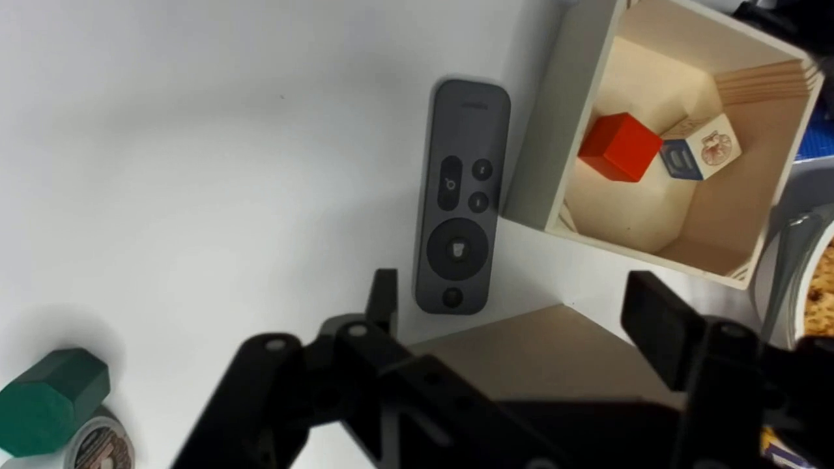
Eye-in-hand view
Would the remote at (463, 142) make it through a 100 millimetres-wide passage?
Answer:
Yes.
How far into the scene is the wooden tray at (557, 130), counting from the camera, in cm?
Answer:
25.5 centimetres.
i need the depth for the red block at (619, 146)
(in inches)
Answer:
10.8 inches.
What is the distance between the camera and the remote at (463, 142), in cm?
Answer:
28.2 centimetres.
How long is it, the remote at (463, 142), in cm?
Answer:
14.1 centimetres.
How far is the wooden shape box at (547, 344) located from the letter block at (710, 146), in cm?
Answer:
15.5 centimetres.
